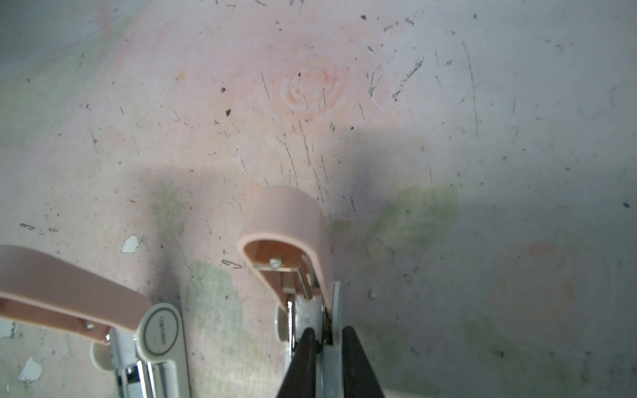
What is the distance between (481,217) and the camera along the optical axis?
111 millimetres

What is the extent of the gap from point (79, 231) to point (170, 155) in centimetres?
7.5

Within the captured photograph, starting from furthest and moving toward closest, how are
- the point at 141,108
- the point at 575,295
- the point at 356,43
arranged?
the point at 141,108, the point at 356,43, the point at 575,295

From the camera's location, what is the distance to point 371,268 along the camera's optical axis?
0.116m

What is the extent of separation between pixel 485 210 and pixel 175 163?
0.177 meters

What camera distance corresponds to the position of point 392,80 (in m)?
0.130

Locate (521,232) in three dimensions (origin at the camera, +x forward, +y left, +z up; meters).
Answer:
(0.107, -0.098, -0.015)

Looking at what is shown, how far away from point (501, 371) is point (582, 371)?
33 millimetres

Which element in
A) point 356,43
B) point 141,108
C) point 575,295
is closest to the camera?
point 575,295

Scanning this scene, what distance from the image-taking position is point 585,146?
4.24 inches

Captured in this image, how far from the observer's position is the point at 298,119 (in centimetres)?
13.7

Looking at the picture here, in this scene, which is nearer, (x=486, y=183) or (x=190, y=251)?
(x=486, y=183)

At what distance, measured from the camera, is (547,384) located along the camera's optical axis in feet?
0.313

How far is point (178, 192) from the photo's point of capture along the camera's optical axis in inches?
5.66

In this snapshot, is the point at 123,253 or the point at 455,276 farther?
the point at 123,253

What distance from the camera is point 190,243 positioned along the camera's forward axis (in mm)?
137

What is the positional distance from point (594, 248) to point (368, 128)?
11.7 cm

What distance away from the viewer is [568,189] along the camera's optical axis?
0.106 m

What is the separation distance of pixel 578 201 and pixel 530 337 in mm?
64

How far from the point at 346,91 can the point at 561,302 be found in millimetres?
143

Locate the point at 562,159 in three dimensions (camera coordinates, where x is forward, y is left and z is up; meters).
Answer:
(0.109, -0.118, 0.018)

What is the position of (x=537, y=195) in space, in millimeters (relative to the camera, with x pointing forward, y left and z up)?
(108, -106, 2)
